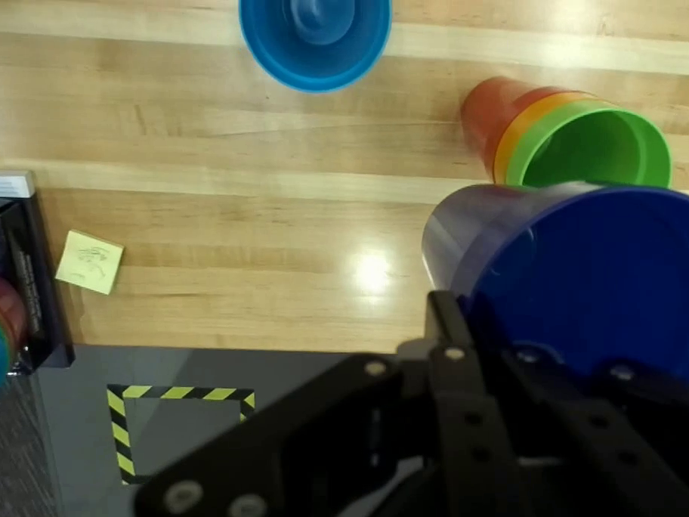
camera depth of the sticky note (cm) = 53.4
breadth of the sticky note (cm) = 5.2
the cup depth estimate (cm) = 21.4
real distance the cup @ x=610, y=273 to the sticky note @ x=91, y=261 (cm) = 48.0
